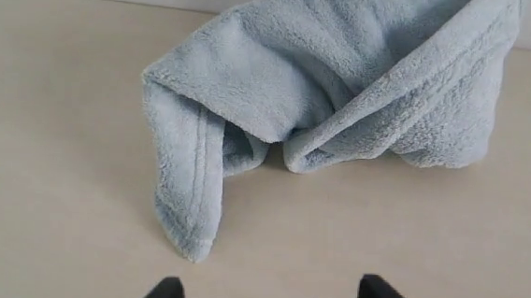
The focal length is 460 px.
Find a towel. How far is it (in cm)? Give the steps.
Position in the image: (349, 85)
Edge pixels: (158, 154), (519, 26)
Apparent size = √((519 − 158)² + (154 − 26)²) = 383 px
Actual size ≈ 25.7 cm
Depth = focal length × actual size / apparent size = 460 × 25.7 / 383 = 30.9 cm
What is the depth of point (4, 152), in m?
0.434
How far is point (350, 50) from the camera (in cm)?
30.5
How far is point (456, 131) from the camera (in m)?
0.310
